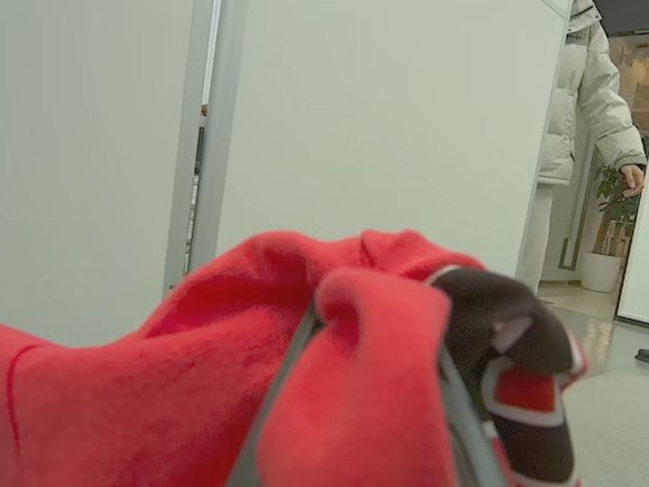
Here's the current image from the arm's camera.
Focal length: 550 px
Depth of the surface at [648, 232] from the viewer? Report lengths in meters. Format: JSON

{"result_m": 3.766}

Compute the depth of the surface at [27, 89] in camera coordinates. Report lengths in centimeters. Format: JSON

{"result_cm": 64.7}

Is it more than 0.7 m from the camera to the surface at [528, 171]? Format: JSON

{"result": true}

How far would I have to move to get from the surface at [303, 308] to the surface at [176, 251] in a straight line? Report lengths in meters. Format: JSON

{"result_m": 0.755}

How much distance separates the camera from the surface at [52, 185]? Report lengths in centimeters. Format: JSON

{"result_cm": 68.3}

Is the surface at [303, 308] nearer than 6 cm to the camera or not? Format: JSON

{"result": false}

